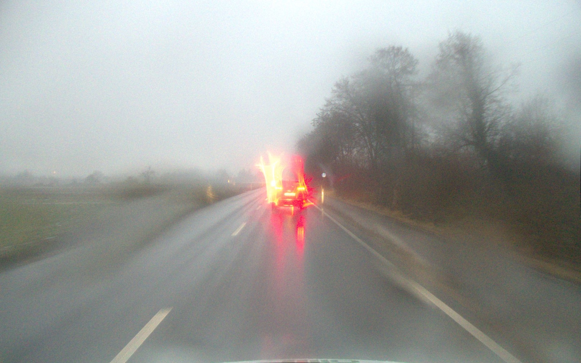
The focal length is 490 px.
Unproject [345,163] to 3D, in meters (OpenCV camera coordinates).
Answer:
(4.36, -1.23, 42.44)

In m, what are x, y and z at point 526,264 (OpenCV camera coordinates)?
(5.06, 1.79, 10.68)

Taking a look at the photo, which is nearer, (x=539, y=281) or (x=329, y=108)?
(x=539, y=281)

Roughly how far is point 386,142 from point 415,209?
857 inches

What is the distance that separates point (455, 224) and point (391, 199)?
419 inches

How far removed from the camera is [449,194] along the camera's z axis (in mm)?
23210

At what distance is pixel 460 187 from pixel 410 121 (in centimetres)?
2266

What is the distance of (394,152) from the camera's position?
4711 cm

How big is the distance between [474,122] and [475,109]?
79 centimetres

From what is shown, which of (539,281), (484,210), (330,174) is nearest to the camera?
(539,281)

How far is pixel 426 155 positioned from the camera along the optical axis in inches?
905

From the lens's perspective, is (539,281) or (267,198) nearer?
(539,281)

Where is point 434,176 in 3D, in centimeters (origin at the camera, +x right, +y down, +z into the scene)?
(676, -8, 2362)

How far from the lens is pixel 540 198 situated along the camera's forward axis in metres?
12.8

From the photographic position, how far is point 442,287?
25.3 feet

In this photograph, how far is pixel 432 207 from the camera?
22996 millimetres

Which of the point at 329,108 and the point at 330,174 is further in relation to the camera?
the point at 330,174

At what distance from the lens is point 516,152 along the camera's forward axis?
32795 millimetres

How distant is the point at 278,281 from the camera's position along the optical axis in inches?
291

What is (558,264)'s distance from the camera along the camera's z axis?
10764 millimetres

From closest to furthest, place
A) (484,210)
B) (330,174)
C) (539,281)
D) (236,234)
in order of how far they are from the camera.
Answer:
(539,281), (236,234), (484,210), (330,174)

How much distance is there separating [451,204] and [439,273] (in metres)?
12.2

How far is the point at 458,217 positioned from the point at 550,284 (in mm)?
12216
